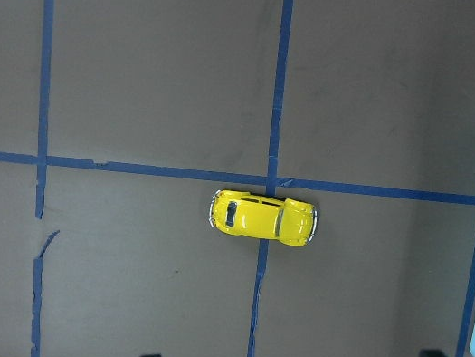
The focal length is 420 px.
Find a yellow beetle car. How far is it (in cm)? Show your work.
Pixel: (238, 213)
Edges: (210, 207), (315, 226)
Size in the image = √((315 − 210)² + (226 − 207)²) = 107 px
Actual size ≈ 11.4 cm
Distance from the camera = focal length × actual size / size in the image = 420 × 11.4 / 107 = 44.7 cm
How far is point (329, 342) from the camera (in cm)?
48.3
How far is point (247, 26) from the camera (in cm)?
43.5
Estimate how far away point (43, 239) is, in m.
0.462
